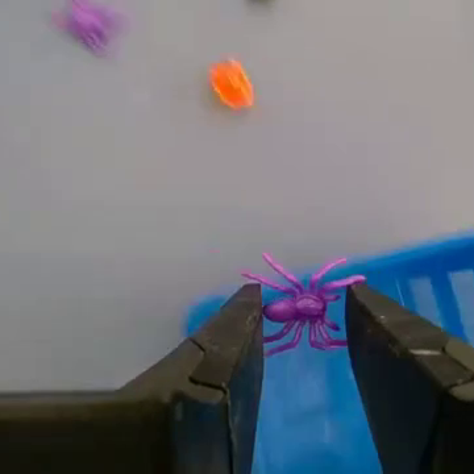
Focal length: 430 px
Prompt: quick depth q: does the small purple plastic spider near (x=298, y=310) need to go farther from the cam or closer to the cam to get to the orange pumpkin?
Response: Farther.

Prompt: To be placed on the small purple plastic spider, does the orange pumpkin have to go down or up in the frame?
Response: Down.

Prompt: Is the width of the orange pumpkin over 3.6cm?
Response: No.

